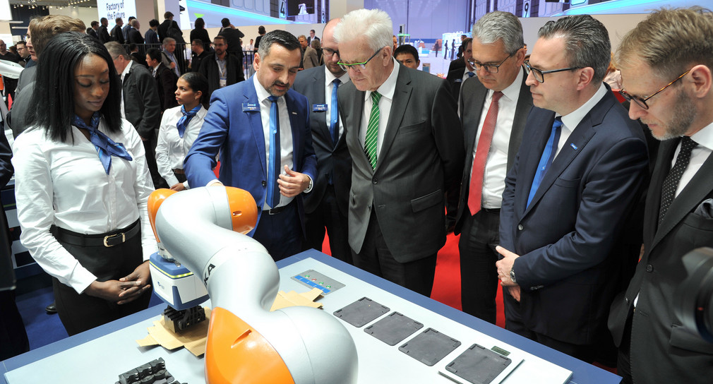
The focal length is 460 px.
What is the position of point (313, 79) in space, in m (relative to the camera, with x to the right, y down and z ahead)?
(-0.27, -0.71, 2.88)

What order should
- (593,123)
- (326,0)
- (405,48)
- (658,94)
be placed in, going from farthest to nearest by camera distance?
(326,0) > (405,48) > (593,123) > (658,94)

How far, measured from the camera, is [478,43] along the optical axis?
7.47 feet

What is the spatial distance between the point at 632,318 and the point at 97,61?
7.02ft

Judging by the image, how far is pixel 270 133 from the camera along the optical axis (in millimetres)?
2250

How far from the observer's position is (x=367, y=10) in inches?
87.0

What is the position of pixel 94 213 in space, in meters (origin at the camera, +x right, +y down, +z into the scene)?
(-1.03, 0.08, 1.80)

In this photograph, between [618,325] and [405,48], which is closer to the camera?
[618,325]

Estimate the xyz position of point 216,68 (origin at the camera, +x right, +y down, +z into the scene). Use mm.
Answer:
(-2397, -2107, 7859)

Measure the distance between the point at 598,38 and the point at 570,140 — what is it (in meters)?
0.39

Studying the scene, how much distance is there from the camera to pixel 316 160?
8.36ft

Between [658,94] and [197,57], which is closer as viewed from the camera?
[658,94]

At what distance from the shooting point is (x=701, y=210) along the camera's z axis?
49.1 inches

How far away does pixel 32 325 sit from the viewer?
10.4 feet

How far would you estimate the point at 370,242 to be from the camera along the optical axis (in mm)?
2381

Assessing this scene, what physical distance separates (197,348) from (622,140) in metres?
1.51

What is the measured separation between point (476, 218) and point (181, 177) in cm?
296

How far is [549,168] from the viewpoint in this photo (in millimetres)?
1747

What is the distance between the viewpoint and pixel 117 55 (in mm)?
4855

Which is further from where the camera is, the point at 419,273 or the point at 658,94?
the point at 419,273

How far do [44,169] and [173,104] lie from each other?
5.02 meters

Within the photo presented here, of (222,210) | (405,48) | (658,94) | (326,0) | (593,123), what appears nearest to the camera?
(222,210)

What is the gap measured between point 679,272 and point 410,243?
116 centimetres
